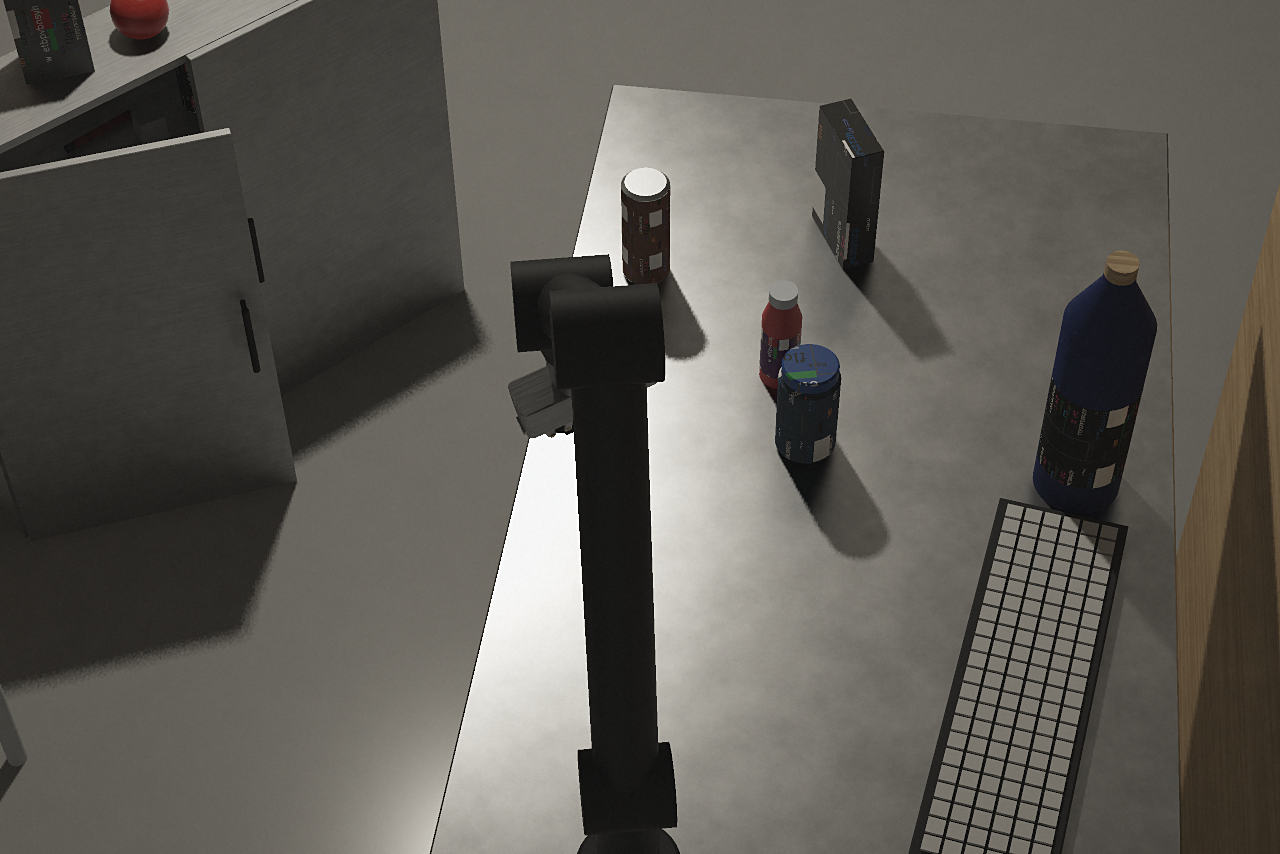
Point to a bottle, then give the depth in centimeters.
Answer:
(1095, 390), 210.6 centimeters

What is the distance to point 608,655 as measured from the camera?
1728 millimetres

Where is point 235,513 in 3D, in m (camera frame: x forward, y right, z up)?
(3.469, -0.633, -0.135)

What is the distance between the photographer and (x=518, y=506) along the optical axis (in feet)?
7.393

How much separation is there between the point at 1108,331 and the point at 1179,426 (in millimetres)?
1578

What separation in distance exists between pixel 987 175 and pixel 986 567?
59.3cm

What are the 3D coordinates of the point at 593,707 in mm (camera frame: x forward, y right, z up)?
(1777, -37, -225)

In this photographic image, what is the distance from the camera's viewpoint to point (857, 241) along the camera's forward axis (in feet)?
8.044

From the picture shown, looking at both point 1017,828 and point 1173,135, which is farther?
point 1173,135

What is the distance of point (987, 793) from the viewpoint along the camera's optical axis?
2007 mm

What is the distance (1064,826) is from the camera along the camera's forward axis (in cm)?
198.3

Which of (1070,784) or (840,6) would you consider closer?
(1070,784)

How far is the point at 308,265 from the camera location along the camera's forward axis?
137.30 inches

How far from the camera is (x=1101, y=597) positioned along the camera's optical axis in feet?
7.053

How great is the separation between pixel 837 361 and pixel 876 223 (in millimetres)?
282

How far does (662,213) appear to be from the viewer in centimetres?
238.7

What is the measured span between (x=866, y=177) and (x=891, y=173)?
8.24 inches

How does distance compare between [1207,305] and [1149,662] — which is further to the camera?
[1207,305]

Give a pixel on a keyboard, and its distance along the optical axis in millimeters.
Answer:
[1022, 686], 2084 millimeters
